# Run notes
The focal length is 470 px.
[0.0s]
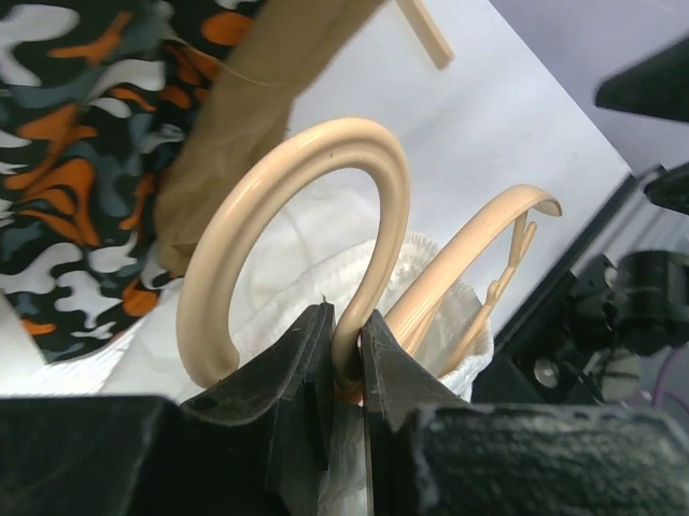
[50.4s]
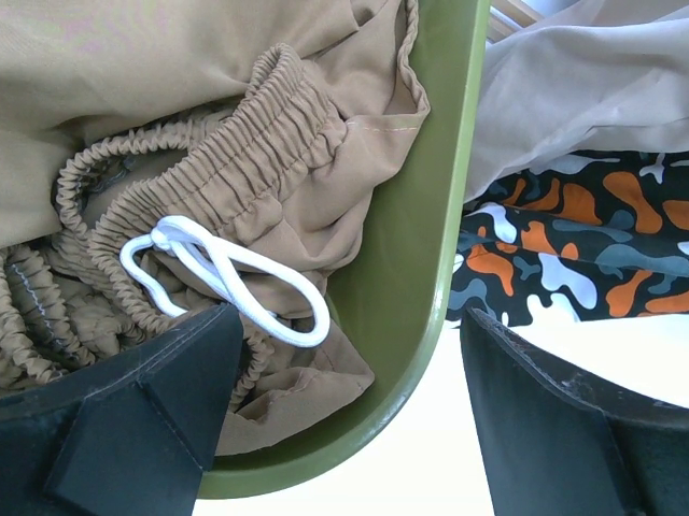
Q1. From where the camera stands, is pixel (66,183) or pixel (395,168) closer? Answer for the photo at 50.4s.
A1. pixel (66,183)

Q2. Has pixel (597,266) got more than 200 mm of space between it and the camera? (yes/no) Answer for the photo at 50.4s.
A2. yes

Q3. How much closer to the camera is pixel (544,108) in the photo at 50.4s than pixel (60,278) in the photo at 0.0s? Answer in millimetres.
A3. 101

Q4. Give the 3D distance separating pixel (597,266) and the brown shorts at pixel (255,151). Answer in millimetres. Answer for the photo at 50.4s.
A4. 243

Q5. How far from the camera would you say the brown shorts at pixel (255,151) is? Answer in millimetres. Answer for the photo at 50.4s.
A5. 173

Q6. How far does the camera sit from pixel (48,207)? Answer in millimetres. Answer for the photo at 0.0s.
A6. 317

